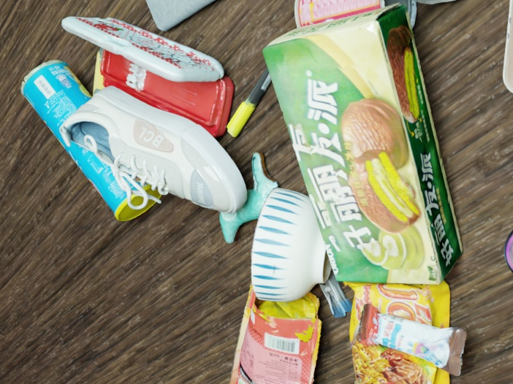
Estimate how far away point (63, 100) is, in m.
0.81
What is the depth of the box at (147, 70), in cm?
76.3
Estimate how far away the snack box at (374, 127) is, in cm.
60.0
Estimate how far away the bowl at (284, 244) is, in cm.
68.2
